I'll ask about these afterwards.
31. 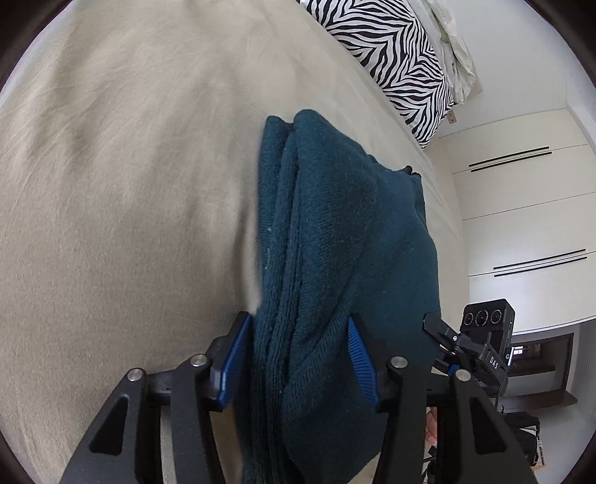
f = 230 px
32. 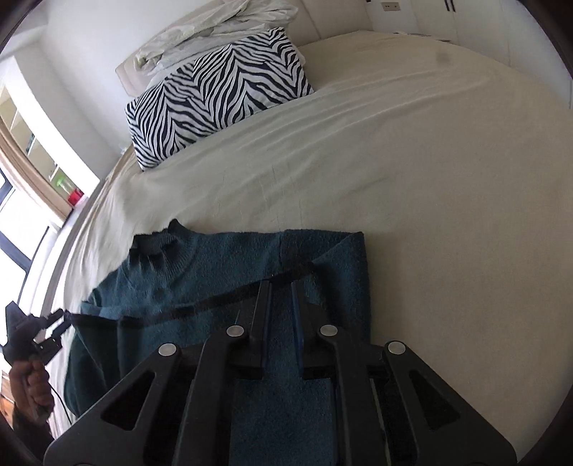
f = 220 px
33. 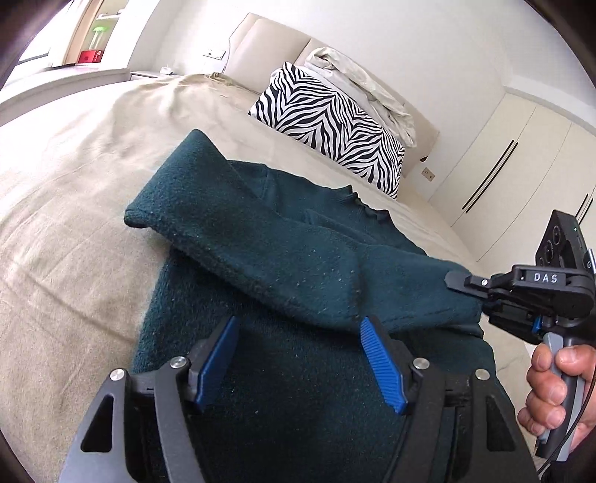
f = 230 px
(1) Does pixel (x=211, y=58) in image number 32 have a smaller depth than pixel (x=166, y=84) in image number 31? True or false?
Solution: false
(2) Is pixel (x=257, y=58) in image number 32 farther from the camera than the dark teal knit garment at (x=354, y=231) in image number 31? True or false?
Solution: true
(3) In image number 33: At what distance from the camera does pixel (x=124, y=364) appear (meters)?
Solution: 0.075 m
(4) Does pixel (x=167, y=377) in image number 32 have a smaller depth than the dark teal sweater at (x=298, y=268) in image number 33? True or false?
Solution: true
